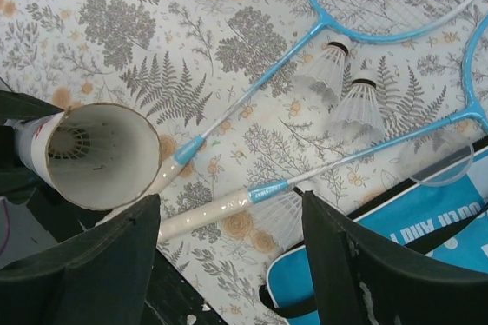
> Is the blue bag at <442, 233> left or right of the gripper, and by how much? Roughly is fine.
Right by 21 centimeters.
> How far is the blue bag at <442, 233> beyond where the jaws currently end, along the gripper axis? Roughly is fine.
Roughly 8 centimeters.
